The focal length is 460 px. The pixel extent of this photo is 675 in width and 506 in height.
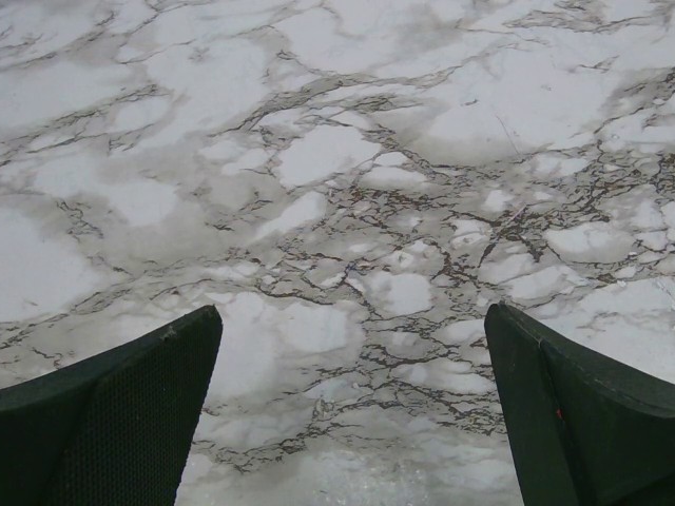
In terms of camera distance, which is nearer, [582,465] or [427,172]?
[582,465]

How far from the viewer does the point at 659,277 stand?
19.3cm

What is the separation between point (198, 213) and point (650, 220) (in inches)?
8.94

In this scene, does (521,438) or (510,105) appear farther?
(510,105)

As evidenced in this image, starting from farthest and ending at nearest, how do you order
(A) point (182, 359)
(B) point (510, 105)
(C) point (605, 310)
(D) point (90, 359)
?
(B) point (510, 105) → (C) point (605, 310) → (A) point (182, 359) → (D) point (90, 359)

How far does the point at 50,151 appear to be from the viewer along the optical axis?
11.39 inches

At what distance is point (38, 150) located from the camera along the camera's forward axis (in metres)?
0.291

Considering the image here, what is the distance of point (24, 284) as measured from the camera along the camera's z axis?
0.240m

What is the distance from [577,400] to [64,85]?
0.359m

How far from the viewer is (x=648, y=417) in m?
0.060

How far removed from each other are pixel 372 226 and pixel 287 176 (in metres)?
0.058

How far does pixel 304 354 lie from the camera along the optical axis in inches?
7.86

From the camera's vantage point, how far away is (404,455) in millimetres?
173

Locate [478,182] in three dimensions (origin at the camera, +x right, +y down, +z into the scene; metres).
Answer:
(0.074, -0.036, 0.233)

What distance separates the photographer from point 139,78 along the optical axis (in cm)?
31.5

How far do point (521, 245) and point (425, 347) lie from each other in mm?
69

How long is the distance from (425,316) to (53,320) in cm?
17.6

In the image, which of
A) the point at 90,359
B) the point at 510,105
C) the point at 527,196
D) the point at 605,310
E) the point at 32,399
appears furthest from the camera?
the point at 510,105

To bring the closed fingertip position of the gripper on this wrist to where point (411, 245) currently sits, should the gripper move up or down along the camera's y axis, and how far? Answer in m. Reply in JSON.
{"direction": "up", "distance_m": 0.024}

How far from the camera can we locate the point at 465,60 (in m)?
0.283

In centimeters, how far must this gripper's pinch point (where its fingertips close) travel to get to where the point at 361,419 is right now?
5.7

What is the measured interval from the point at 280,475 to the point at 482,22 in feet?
0.969

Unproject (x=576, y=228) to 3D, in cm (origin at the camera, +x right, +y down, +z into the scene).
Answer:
(11.5, -1.2, 21.1)

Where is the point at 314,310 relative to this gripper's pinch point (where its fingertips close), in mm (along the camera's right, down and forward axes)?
(-15, 6, 61)

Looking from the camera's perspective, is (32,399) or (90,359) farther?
(90,359)

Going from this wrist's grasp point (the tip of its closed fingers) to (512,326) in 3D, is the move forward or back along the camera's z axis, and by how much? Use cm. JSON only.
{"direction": "back", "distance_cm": 2.8}

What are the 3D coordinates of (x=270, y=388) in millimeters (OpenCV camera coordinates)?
(-28, 57, 194)
